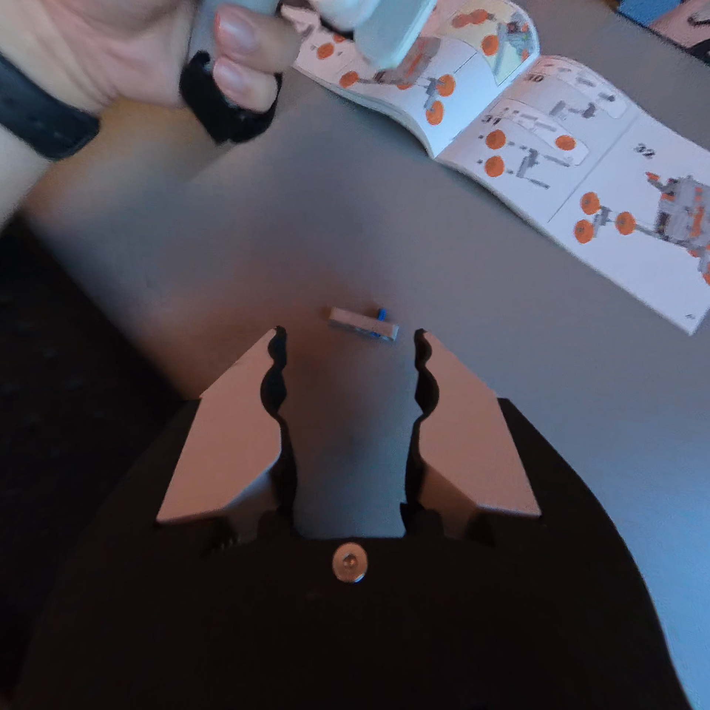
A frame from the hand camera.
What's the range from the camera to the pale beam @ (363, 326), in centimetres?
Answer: Roughly 16.7 cm.
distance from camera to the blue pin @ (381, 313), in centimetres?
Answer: The camera is 17.1 cm from the blue pin @ (381, 313).
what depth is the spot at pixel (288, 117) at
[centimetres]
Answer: Roughly 20.8 cm.
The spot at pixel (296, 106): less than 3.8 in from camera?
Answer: no
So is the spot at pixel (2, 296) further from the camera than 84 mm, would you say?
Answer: yes
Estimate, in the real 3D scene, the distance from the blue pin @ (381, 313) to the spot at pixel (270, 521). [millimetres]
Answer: Straight line: 129 mm.
